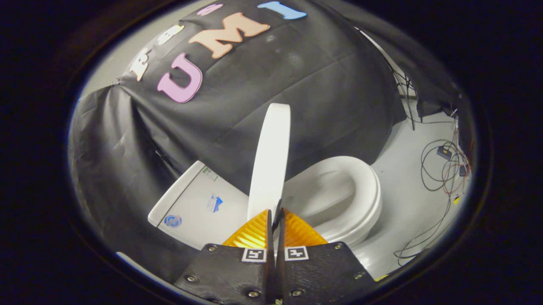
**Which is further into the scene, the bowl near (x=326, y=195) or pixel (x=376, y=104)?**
My answer is pixel (x=376, y=104).

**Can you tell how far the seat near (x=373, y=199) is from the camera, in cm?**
About 24.1 cm from the camera.

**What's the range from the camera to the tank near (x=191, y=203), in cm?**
34.7 cm.

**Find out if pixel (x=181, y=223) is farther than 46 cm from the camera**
nope

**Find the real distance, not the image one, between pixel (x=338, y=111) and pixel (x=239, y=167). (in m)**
They're about 0.672 m apart.

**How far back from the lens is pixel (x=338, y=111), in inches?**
Somewhere near 24.2 in.

